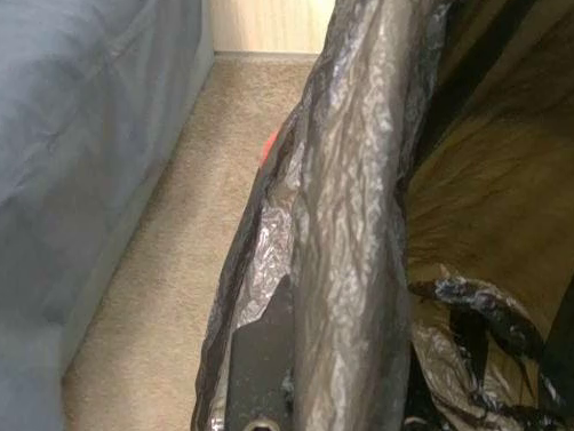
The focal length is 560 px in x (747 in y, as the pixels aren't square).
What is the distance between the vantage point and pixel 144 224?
833 mm

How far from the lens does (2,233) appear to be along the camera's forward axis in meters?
0.456

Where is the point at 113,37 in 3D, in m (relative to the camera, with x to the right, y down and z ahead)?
(-0.188, -0.144, 0.608)

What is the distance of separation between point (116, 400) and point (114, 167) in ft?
0.691

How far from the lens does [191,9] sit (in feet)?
2.704

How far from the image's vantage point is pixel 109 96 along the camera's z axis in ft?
1.976

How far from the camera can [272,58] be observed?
1067 millimetres

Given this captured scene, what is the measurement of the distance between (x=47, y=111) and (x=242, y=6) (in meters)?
0.581

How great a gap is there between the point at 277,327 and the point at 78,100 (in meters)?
0.486

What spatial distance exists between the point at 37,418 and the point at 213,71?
0.682m

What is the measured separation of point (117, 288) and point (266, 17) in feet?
1.587

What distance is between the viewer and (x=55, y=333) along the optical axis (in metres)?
0.537

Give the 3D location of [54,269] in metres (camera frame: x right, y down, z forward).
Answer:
(-0.227, 0.040, 0.535)

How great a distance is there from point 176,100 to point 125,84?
0.506 feet

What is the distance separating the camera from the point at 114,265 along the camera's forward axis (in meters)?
0.775

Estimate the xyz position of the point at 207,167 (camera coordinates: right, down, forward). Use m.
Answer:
(-0.127, -0.056, 0.896)

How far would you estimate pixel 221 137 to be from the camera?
94.1 centimetres

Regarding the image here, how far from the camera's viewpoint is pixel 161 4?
721mm
